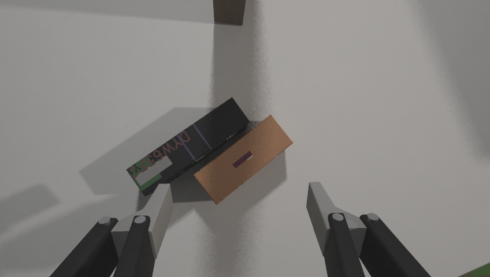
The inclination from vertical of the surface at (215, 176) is 90 deg.
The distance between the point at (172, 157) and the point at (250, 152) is 5.6 centimetres.
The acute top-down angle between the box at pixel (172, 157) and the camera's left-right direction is 36 deg.
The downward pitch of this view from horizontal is 82 deg.
